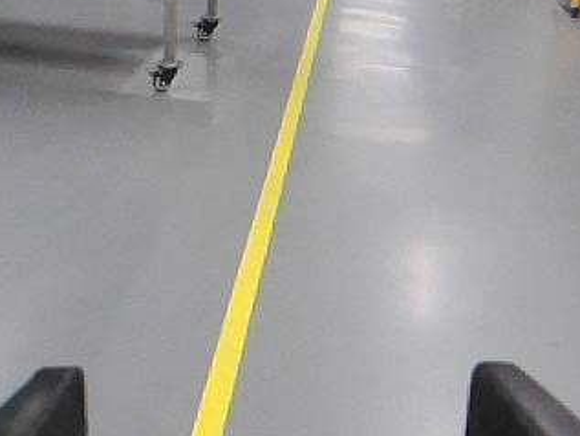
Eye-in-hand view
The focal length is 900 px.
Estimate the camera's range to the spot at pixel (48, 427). About 0.3 feet from the camera.
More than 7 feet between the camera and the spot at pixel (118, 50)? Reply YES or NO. YES
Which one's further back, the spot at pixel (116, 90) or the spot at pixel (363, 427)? That's the spot at pixel (116, 90).
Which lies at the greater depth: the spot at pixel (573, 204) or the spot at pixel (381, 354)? The spot at pixel (573, 204) is further.
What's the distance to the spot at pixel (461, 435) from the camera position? About 5.8 feet from the camera.
